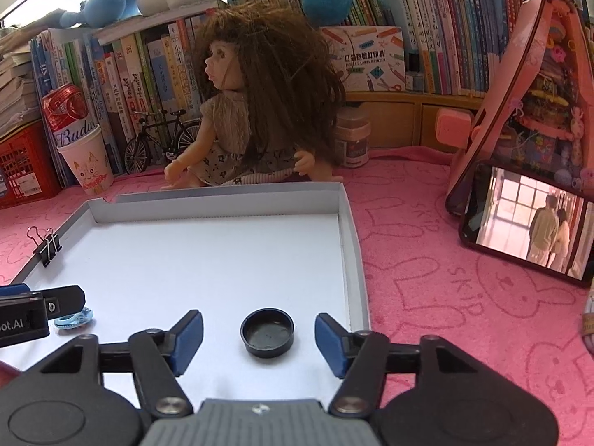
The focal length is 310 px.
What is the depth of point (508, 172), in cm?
20.0
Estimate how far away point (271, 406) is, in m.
0.056
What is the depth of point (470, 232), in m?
0.231
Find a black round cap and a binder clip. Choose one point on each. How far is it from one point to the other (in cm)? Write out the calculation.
Black round cap: pixel (267, 331), depth ≈ 19.0 cm
Binder clip: pixel (47, 244), depth ≈ 26.4 cm
Gap across the image ≈ 23.5 cm
Depth gap = 26.4 - 19.0 = 7.4 cm
Distance = sqrt(gap across the image^2 + depth gap^2) = sqrt(23.5^2 + 7.4^2) = 24.6 cm
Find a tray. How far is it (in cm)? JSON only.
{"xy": [355, 269], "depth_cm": 19.5}
